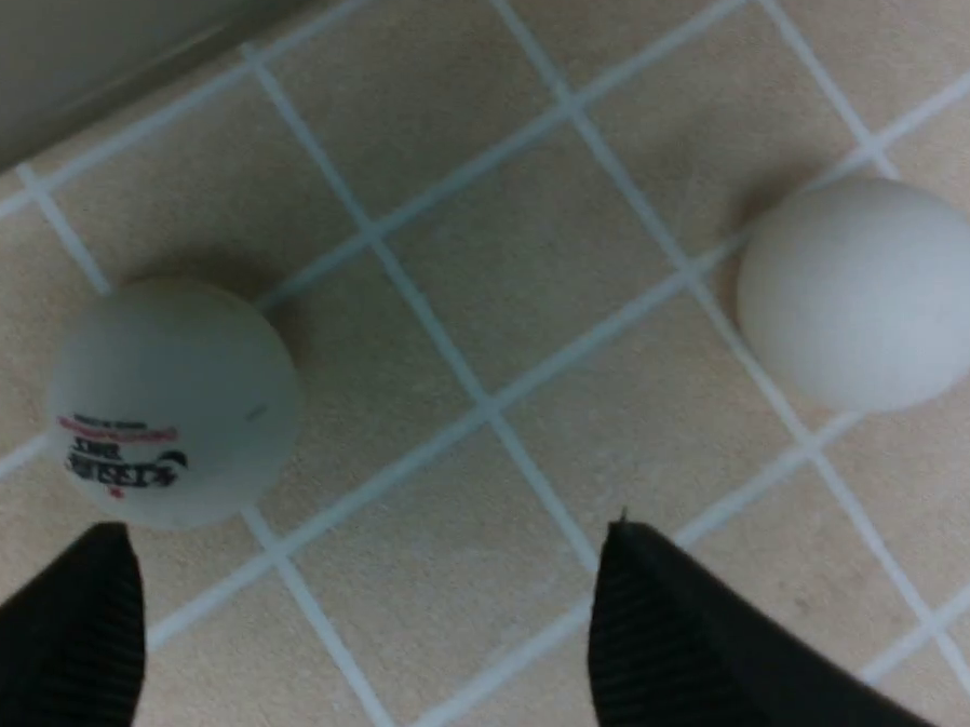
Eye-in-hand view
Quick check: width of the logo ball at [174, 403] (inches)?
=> 1.5 in
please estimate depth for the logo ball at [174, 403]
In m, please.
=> 0.139 m
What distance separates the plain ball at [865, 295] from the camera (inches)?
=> 6.3 in
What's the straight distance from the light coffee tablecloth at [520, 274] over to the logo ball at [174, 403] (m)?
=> 0.080 m
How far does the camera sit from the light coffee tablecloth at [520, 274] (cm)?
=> 18.9 cm
